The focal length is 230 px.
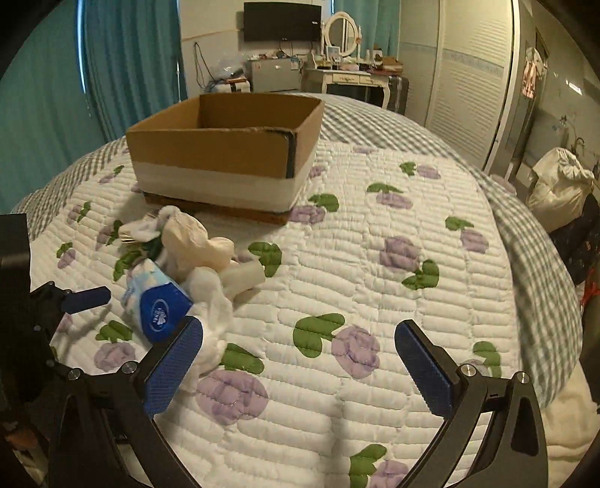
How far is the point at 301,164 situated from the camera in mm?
233

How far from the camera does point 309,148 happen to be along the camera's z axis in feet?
0.81

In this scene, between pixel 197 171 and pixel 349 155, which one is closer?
pixel 197 171

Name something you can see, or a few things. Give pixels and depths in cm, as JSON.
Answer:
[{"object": "open brown cardboard box", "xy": [229, 158], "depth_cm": 20.2}, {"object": "quilt", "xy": [375, 263], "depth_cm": 21.8}]

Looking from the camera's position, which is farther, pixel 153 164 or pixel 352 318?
pixel 153 164

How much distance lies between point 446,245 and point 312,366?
199mm

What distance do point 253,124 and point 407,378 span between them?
39.9cm

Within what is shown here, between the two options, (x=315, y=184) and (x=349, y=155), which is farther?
(x=349, y=155)

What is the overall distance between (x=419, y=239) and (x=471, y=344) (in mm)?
128

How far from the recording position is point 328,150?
0.38 metres

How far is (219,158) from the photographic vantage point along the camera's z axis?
0.20 metres

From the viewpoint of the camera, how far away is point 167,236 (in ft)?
0.55

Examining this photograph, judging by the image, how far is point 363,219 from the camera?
0.830ft

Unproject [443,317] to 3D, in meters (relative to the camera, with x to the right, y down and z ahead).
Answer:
(0.135, 0.061, 0.181)

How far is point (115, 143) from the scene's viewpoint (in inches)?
17.15

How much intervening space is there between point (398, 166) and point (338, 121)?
20.3cm

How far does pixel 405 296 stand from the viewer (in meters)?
0.20

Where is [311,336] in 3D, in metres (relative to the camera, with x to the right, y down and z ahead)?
(0.009, 0.063, 0.165)
